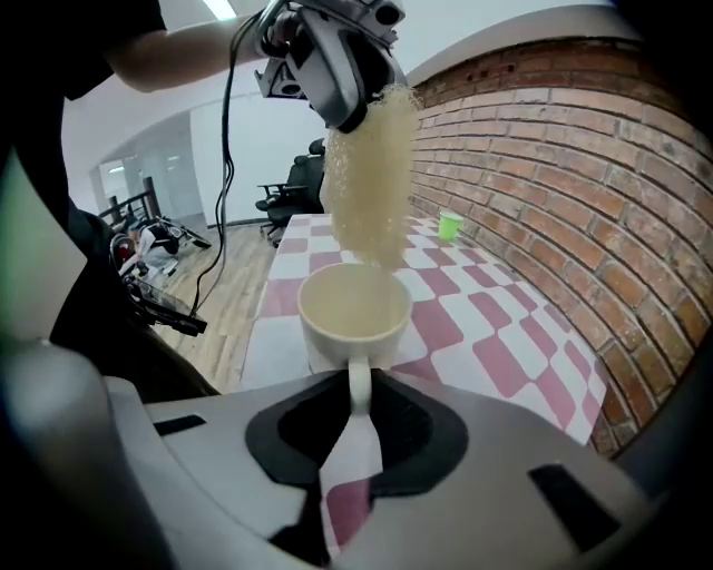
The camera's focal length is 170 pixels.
Seen from the camera, which is farther off, the spot at pixel (228,363) or the spot at pixel (475,210)?
A. the spot at pixel (228,363)
B. the spot at pixel (475,210)
Answer: A.
How far is the spot at pixel (231,306) to the spot at pixel (432,293)?
A. 245 millimeters
B. 1482 millimeters
C. 446 millimeters
D. 814 millimeters
Answer: B.
What's the spatial distance between the spot at pixel (475,210) and the spot at pixel (367,293)?
A. 6264 millimeters
B. 598 millimeters
C. 2863 millimeters
D. 1308 millimeters
Answer: B.
What's the z-distance of the spot at pixel (261,161) from the camera?
A. 2122 millimeters
B. 1032 millimeters
Answer: A.
Need depth of the spot at pixel (432,293) from the camera.
A. 554 millimeters
B. 777 millimeters
C. 281 millimeters
D. 394 millimeters
Answer: C.
